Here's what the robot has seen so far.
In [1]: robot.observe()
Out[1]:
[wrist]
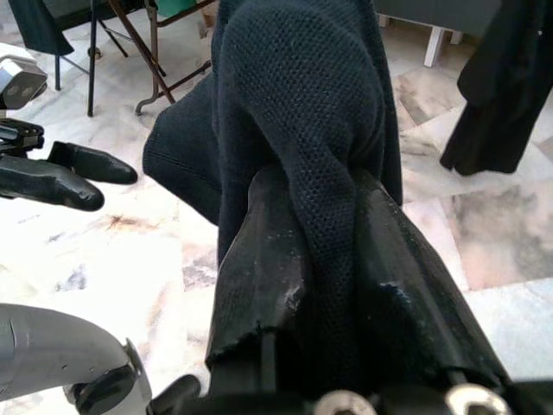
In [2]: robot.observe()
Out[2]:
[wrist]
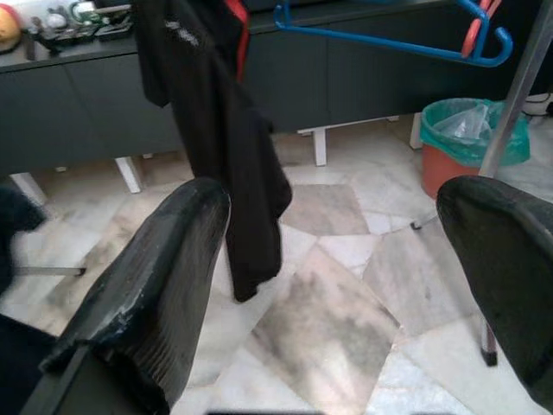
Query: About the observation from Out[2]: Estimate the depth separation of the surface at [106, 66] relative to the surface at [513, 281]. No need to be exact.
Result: Approximately 0.84 metres.
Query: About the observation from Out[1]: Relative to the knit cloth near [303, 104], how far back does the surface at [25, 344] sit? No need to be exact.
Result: 0.25 metres more distance.
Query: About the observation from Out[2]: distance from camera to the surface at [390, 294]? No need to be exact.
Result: Close to 0.87 metres.
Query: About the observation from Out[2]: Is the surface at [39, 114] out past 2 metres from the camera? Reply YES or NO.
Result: NO
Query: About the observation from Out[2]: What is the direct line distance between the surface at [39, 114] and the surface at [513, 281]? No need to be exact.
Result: It comes to 1.18 metres.
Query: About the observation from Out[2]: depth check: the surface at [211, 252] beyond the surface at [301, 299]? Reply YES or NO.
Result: NO
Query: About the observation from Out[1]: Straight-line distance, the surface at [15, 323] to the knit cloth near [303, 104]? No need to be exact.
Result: Straight line: 0.36 metres.
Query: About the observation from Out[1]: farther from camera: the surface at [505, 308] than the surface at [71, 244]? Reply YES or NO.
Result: NO
